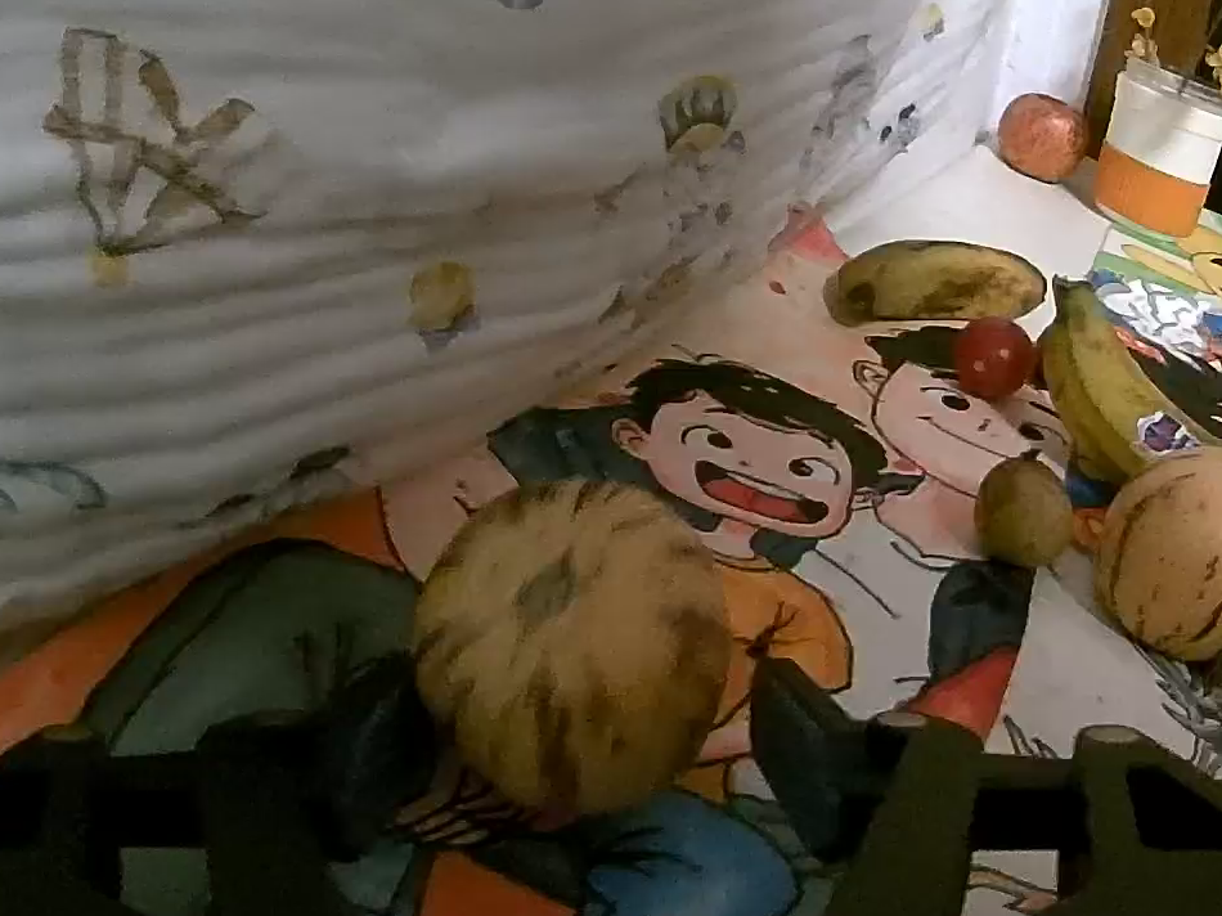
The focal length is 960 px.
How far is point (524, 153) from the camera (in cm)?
16.4
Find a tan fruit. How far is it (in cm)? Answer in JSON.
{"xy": [903, 277], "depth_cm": 33.4}
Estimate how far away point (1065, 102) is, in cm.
61.9
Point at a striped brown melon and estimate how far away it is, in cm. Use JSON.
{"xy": [575, 614], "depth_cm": 12.4}
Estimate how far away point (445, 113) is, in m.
0.146
